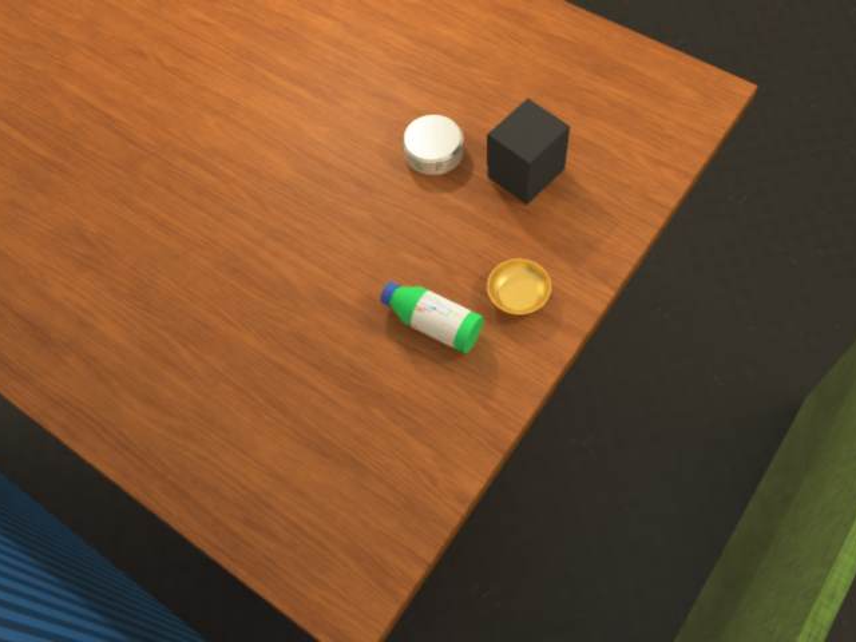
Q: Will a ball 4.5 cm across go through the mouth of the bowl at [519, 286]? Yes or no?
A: yes
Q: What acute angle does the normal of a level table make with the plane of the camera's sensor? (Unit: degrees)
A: 62
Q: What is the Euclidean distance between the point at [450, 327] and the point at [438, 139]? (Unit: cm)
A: 29.7
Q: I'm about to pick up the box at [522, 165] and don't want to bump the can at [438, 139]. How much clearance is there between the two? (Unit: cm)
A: 4.5
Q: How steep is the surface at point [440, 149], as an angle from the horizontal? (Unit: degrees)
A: 1
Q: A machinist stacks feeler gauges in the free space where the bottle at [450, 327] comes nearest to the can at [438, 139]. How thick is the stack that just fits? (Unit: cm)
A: 19.0
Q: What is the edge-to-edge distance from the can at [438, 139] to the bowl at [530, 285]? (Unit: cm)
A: 17.6
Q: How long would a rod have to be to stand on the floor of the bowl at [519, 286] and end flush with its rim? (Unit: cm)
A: 1.8
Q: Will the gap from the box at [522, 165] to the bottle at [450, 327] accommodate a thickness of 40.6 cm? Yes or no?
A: no
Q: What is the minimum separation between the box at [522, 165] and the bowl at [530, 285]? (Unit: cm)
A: 10.0
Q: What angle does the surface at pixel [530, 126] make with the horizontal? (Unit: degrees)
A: 0
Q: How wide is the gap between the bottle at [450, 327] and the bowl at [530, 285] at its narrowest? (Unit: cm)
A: 2.5
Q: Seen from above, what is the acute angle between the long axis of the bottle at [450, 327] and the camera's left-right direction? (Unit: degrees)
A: 31
